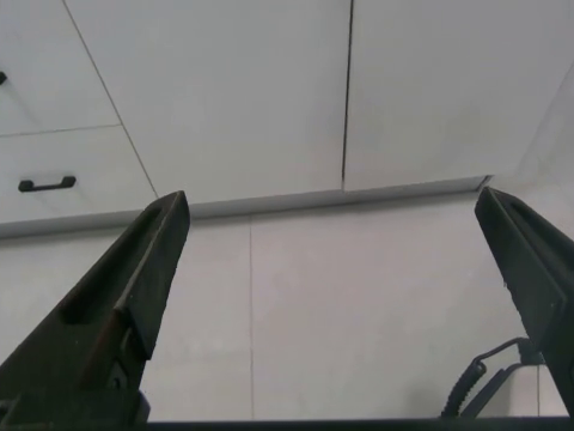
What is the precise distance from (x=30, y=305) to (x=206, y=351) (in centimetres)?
39.9

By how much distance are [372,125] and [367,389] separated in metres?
0.485

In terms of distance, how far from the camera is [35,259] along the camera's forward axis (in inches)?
35.68

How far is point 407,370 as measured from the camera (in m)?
0.707

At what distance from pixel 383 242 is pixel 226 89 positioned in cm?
48.6

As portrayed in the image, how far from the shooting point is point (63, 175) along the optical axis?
75.8 cm

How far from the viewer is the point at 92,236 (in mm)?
940

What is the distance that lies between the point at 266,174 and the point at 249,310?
281 mm

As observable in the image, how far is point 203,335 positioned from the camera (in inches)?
30.47

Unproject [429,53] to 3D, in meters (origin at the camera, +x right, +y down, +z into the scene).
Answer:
(0.235, -0.267, 0.630)

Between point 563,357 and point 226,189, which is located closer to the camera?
point 563,357

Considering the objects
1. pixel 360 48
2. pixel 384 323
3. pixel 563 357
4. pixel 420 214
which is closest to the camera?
pixel 563 357

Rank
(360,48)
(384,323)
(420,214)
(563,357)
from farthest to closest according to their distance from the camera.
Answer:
(420,214) → (384,323) → (360,48) → (563,357)

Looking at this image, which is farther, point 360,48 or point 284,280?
point 284,280

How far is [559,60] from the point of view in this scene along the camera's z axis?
64.9 centimetres

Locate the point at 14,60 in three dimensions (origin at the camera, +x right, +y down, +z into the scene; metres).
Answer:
(-0.401, -0.228, 0.586)

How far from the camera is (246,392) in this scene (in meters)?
0.702

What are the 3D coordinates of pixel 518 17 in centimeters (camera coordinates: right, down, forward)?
(36.8, -31.6, 59.8)

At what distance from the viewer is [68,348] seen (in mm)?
73

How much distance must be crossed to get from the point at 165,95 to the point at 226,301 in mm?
418

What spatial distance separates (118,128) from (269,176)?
11.49 inches

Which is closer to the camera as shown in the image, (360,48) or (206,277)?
(360,48)

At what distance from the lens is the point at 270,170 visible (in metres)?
0.796
